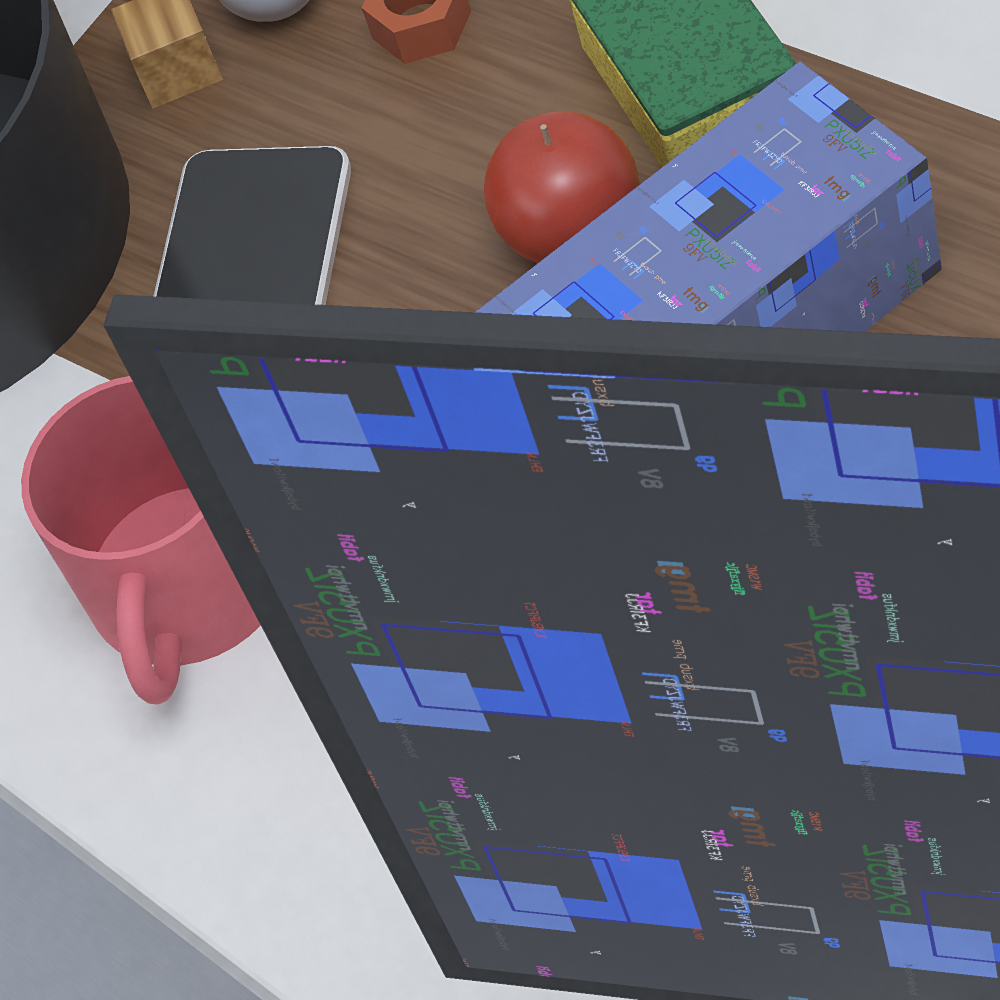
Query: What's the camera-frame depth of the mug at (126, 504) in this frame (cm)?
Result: 117.7
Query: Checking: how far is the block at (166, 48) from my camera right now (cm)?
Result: 127.9
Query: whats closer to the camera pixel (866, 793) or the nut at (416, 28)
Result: pixel (866, 793)
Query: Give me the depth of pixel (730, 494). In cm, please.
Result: 62.1
